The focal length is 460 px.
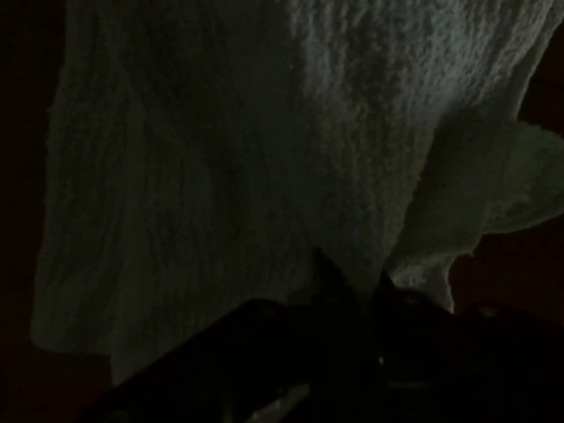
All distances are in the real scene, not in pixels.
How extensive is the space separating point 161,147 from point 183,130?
10 millimetres

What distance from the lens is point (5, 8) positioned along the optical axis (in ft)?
0.504

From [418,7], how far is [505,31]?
0.030m

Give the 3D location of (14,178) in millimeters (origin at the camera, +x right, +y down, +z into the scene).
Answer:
(-105, -13, 177)

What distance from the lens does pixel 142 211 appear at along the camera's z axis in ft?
0.554

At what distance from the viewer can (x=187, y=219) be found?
0.168 meters

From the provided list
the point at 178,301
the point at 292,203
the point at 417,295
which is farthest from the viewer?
the point at 178,301

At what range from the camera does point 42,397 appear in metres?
0.223

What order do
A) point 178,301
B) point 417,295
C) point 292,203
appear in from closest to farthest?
point 417,295 → point 292,203 → point 178,301

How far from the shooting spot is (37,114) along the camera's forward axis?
0.169 meters

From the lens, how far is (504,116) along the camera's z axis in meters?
0.157

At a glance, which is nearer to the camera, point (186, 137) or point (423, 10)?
point (423, 10)

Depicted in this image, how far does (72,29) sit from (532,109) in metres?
0.174

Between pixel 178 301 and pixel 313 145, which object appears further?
pixel 178 301

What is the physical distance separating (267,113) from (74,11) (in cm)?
7.4

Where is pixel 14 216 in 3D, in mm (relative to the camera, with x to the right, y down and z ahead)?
(-109, 2, 184)

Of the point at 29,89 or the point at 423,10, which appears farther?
the point at 29,89

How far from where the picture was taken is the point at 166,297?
6.93 inches

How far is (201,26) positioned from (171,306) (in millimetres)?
102

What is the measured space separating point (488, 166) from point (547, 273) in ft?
0.299

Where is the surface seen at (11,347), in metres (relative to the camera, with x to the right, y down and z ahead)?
(-0.127, 0.064, 0.210)

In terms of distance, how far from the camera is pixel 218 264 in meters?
0.172

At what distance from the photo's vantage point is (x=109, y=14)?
0.143 m
